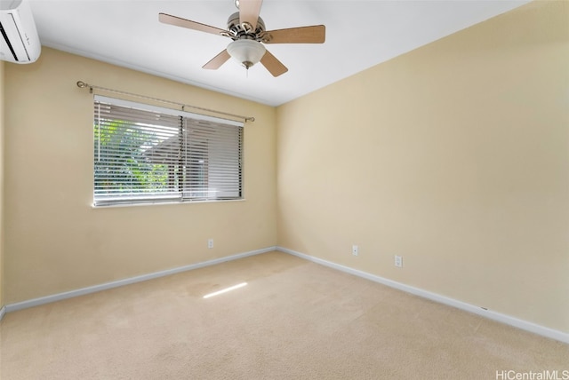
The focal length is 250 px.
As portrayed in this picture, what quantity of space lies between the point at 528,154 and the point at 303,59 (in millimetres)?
2198

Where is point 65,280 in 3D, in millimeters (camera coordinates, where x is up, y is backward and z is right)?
(-918, -2520, -2230)

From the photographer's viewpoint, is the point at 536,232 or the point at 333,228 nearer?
the point at 536,232

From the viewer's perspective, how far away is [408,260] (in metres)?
2.66

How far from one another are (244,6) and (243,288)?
2562 millimetres

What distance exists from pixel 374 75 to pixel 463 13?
0.97 m

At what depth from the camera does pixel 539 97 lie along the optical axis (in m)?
1.89

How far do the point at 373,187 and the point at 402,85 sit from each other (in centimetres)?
115

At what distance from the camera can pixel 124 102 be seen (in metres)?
2.82

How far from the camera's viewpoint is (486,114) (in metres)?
2.13

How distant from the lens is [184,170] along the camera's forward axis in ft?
10.9

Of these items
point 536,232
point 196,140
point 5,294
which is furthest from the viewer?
point 196,140

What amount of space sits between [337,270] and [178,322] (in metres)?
2.03

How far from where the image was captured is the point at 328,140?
3467 millimetres

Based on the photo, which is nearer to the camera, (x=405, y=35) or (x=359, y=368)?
(x=359, y=368)

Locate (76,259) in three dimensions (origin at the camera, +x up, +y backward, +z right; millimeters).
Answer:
(-727, -2580, -2163)

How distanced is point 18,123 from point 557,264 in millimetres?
4678

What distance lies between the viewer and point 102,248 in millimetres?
2727

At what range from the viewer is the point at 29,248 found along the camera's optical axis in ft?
7.76

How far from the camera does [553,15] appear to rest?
6.01 feet

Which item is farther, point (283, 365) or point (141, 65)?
point (141, 65)

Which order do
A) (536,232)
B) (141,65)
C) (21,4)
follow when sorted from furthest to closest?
1. (141,65)
2. (536,232)
3. (21,4)

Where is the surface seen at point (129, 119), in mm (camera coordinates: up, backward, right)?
(820, -2873, -1800)
